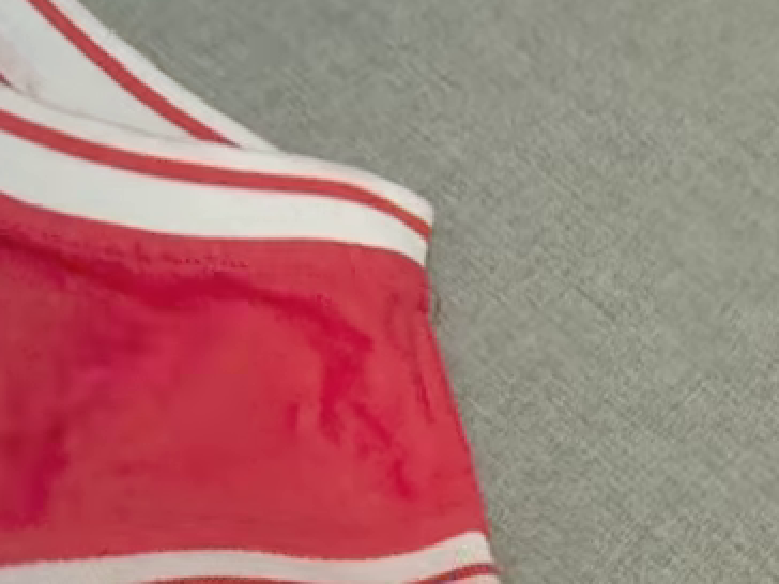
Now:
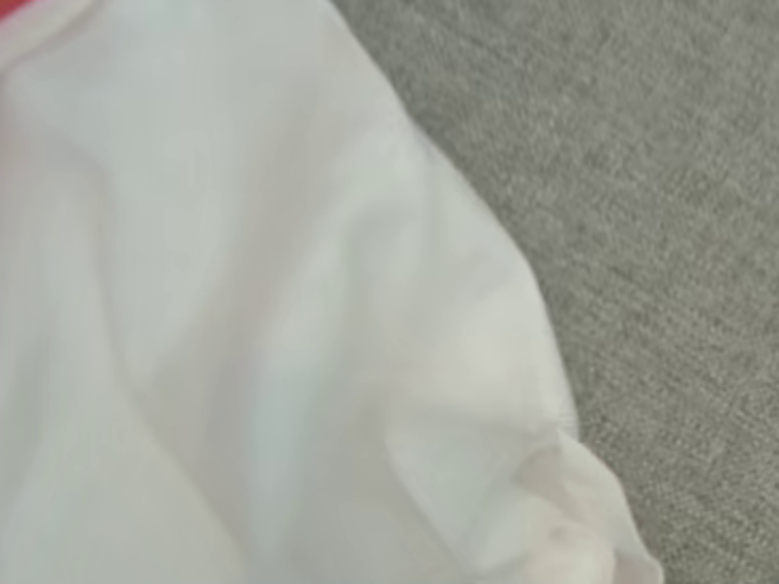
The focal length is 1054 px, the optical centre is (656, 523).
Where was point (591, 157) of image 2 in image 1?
out of view
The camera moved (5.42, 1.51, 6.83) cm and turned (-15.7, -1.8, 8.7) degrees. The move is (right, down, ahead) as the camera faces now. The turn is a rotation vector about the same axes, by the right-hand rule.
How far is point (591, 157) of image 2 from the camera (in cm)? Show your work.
Same point in image 1: out of view, so can't triangulate
Depth: about 14.4 cm
